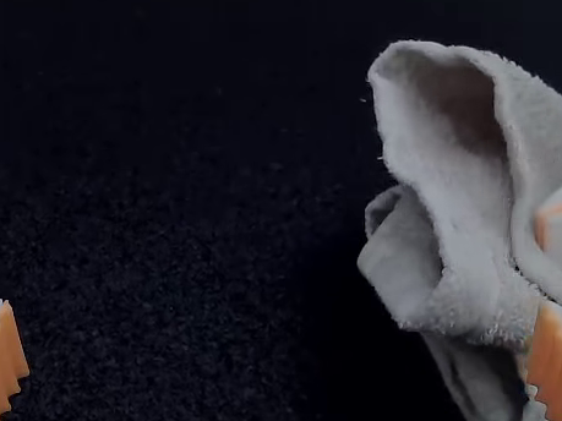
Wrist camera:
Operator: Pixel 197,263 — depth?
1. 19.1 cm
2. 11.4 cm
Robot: 1.
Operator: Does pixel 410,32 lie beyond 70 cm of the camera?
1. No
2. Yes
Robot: 1.
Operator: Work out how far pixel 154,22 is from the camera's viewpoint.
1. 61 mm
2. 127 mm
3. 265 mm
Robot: 3.
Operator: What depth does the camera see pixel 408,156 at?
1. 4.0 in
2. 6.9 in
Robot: 2.
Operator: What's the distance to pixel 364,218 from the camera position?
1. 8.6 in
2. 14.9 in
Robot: 1.
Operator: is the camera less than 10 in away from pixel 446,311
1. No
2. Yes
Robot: 2.
